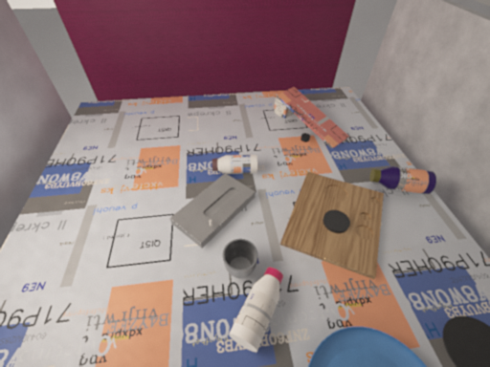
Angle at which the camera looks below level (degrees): 47 deg
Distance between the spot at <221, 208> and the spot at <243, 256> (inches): 4.3 inches
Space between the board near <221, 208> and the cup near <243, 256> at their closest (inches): 2.1 inches
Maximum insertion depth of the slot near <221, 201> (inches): 0.3 inches
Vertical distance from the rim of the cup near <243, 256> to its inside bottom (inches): 1.8 inches
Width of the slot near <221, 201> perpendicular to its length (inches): 0.9 inches
